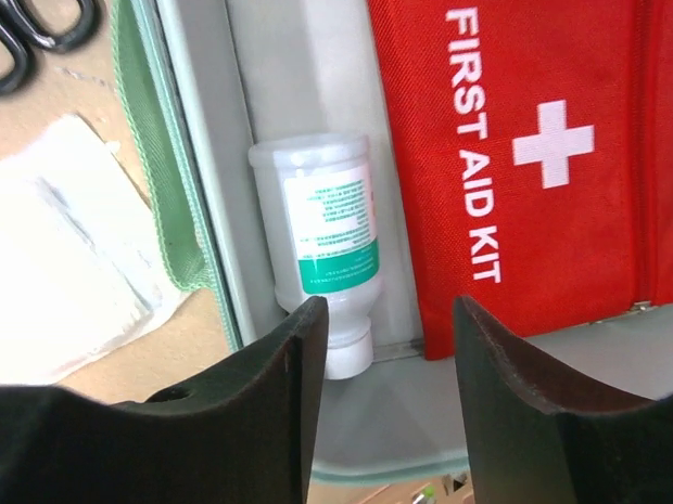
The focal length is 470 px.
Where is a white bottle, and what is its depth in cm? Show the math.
Pixel: (310, 167)
Opposite edges: (271, 262), (378, 251)
Apparent size = sqrt((378 - 271)^2 + (262 - 251)^2) = 108 px
Physical size: about 4.1 cm
Distance from the camera = focal length * physical size / apparent size = 470 * 4.1 / 108 = 17.8 cm
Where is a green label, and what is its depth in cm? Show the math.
Pixel: (330, 274)
Opposite edges: (302, 280), (377, 260)
Apparent size = sqrt((377 - 302)^2 + (280 - 260)^2) = 78 px
Physical size: about 3.1 cm
Distance from the camera = focal length * physical size / apparent size = 470 * 3.1 / 78 = 18.7 cm
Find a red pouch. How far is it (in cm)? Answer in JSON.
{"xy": [531, 74], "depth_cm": 19.0}
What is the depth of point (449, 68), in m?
0.183
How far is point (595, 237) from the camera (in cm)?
21.7
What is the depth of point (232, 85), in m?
0.172
